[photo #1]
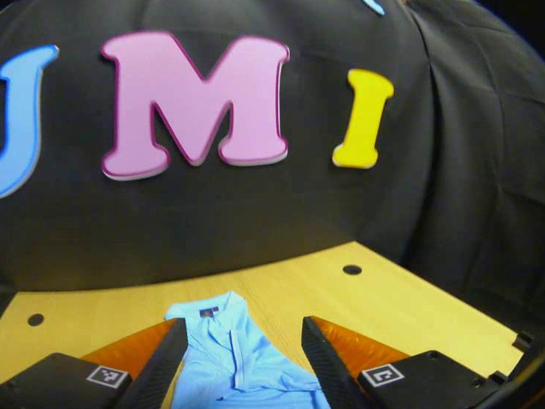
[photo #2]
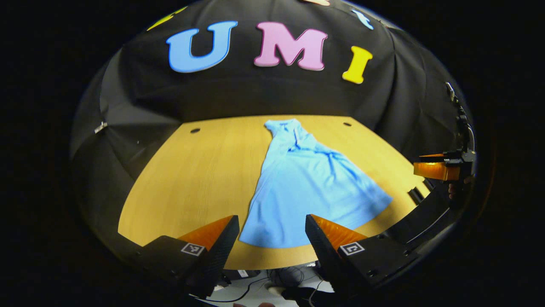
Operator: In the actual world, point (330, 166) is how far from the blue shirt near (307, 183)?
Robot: About 0.106m.
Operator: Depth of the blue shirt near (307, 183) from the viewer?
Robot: About 0.315m.
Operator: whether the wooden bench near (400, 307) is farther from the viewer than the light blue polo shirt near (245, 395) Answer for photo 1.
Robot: Yes.
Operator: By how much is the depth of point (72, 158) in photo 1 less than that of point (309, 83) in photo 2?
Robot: 0.315m.
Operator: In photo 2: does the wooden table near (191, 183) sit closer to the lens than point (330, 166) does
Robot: Yes.
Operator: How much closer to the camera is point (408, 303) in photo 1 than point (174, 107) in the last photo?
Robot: 0.105m.
